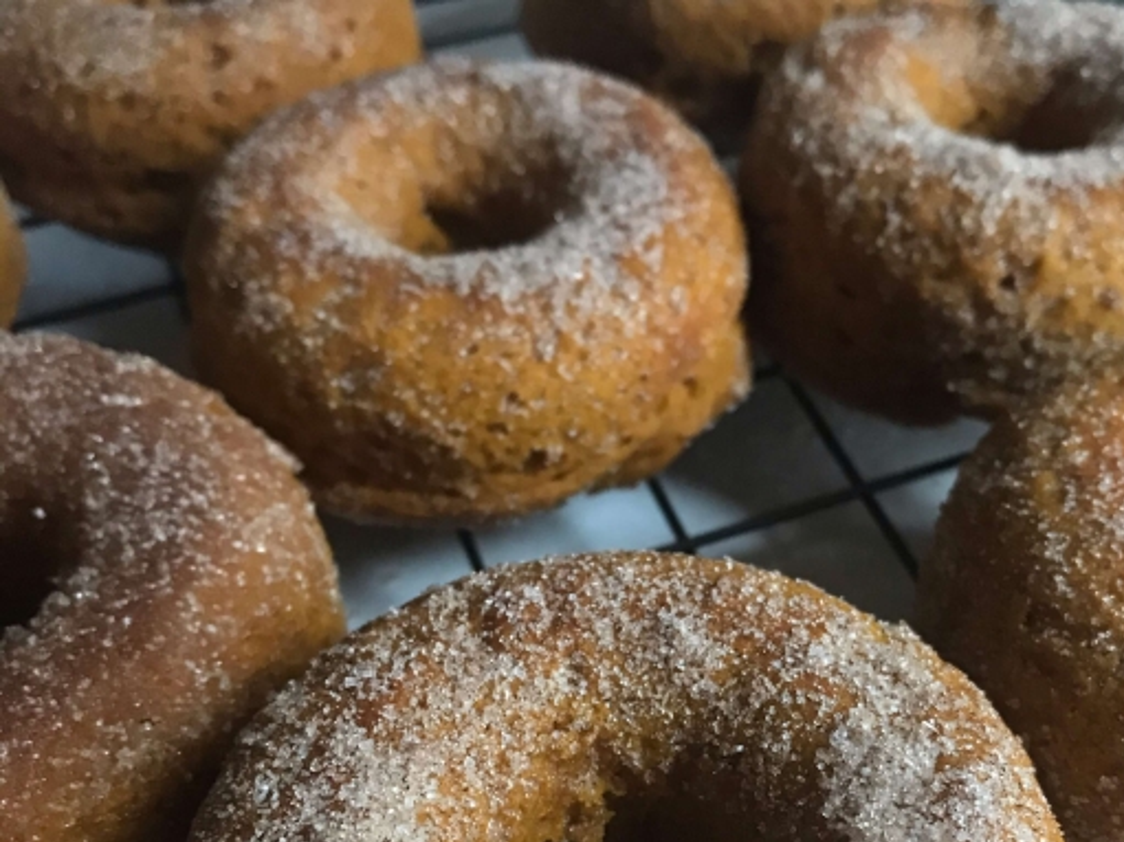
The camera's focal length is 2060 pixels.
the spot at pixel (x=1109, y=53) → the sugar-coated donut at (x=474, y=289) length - 12 cm
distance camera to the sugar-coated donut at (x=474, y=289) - 28 cm
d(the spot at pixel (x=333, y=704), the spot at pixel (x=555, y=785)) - 3 cm
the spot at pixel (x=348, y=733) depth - 24 cm
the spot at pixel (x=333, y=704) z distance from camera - 24 cm
